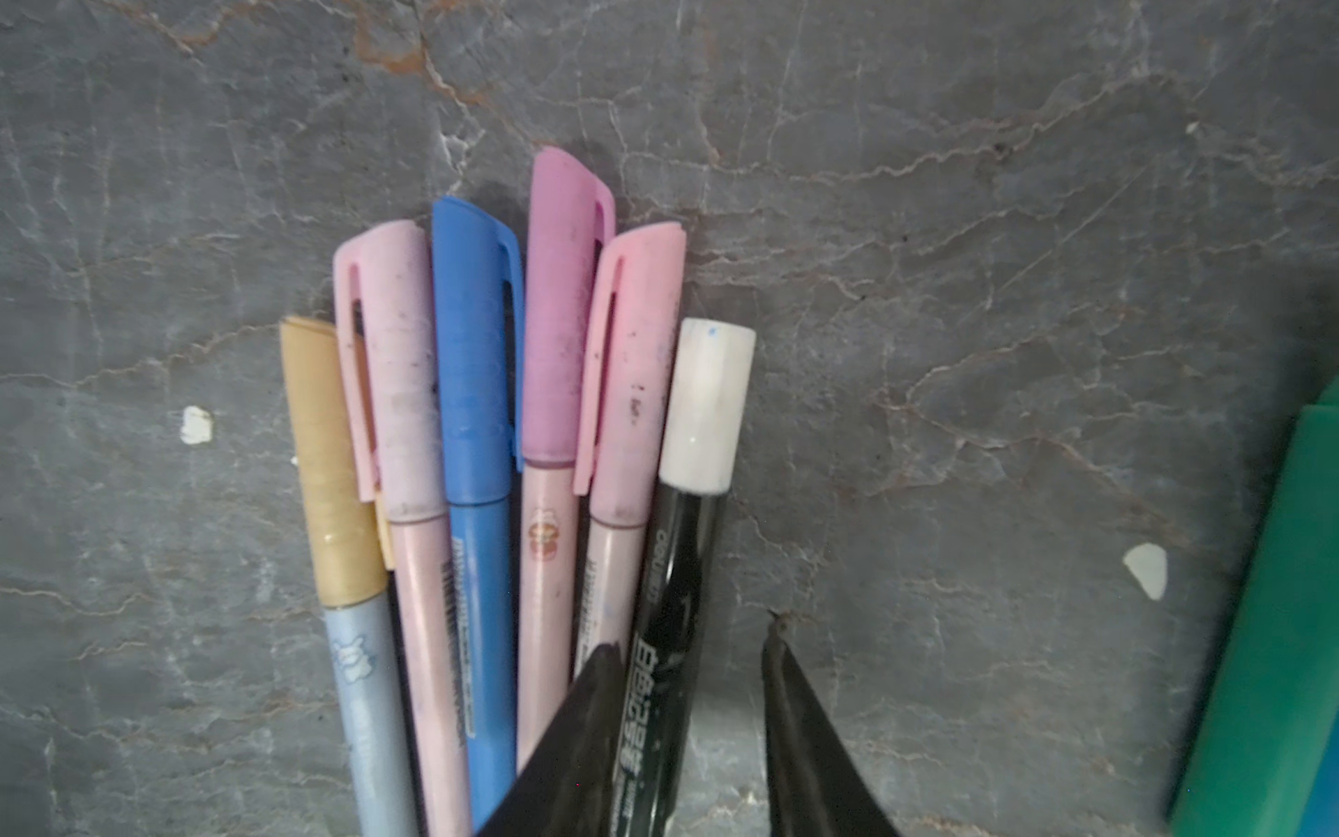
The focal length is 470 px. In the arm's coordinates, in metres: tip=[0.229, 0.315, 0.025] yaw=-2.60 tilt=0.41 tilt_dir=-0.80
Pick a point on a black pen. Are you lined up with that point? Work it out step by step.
Black pen: pixel (671, 580)
Where the gripper would land: (683, 661)
Offset right in the image ≈ -0.002 m
Offset up in the image ≈ 0.015 m
Image right, in the arm's axes = (cos(yaw), sin(yaw)) = (cos(-2.60), sin(-2.60)) = (-0.857, -0.516)
Image up, in the arm's axes = (-sin(yaw), cos(yaw)) = (0.516, -0.857)
Move = offset right × image right + offset up × image up = -0.002 × (-0.857, -0.516) + 0.015 × (0.516, -0.857) = (0.009, -0.012) m
New position = tip + move = (0.229, 0.315) + (0.009, -0.012) = (0.238, 0.303) m
Distance to move = √(0.009² + (-0.012)²) = 0.015 m
Lined up (within 0.02 m)? 0.015 < 0.02, so yes
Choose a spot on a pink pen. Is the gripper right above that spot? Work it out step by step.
Pink pen: pixel (615, 552)
Where the gripper would land: (683, 661)
Offset right in the image ≈ -0.015 m
Offset up in the image ≈ 0.020 m
Image right, in the arm's axes = (cos(yaw), sin(yaw)) = (cos(-2.60), sin(-2.60)) = (-0.857, -0.516)
Image up, in the arm's axes = (-sin(yaw), cos(yaw)) = (0.516, -0.857)
Move = offset right × image right + offset up × image up = -0.015 × (-0.857, -0.516) + 0.020 × (0.516, -0.857) = (0.023, -0.009) m
New position = tip + move = (0.229, 0.315) + (0.023, -0.009) = (0.252, 0.306) m
Distance to move = √(0.023² + (-0.009)²) = 0.025 m
Lined up (within 0.02 m)? 0.025 ≥ 0.02, so no
